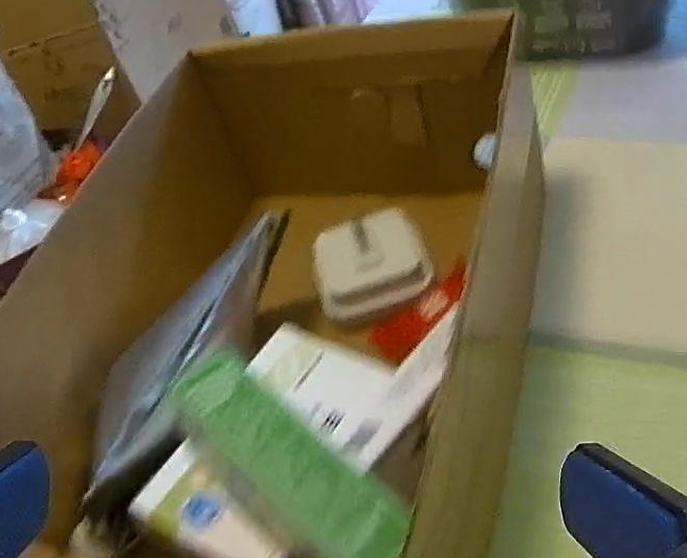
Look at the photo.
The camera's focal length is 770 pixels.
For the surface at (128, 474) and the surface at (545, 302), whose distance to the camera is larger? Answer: surface at (545, 302)
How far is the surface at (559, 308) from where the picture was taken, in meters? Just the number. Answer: 0.414
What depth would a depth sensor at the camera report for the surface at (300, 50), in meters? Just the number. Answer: 0.443
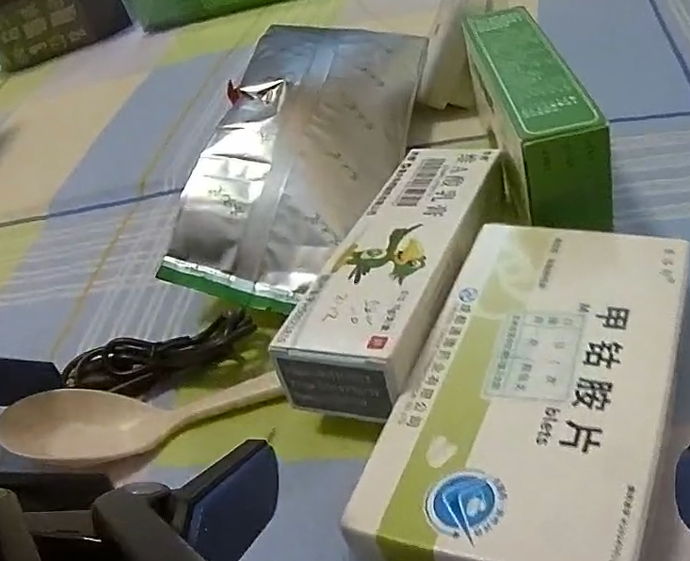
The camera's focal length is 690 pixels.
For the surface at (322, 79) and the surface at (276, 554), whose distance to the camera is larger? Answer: surface at (322, 79)
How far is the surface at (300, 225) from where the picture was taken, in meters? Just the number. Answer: 0.265
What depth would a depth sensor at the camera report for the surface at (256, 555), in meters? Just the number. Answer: 0.192
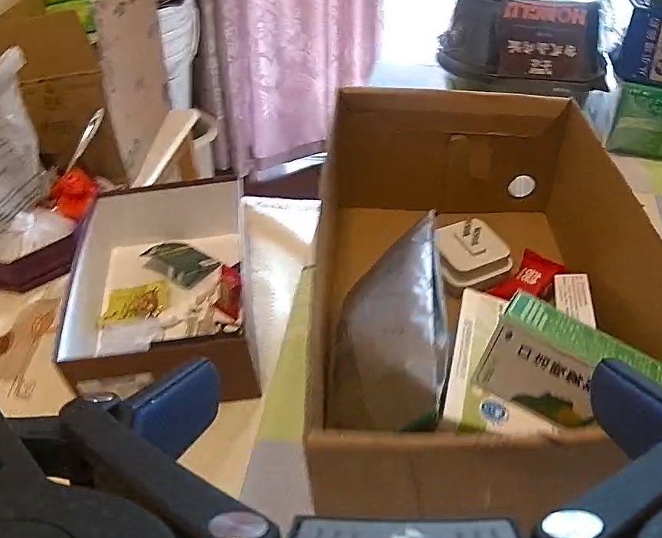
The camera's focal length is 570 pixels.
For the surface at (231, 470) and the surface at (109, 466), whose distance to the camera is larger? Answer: surface at (231, 470)
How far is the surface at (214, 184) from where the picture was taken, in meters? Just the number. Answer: 0.873
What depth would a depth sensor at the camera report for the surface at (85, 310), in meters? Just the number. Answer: 0.747
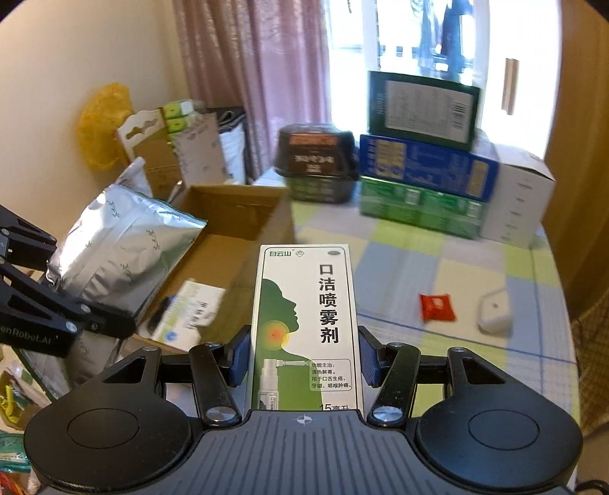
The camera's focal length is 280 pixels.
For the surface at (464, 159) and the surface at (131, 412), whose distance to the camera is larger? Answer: surface at (464, 159)
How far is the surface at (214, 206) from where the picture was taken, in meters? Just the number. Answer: 0.541
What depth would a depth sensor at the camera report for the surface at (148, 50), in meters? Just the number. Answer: 1.291
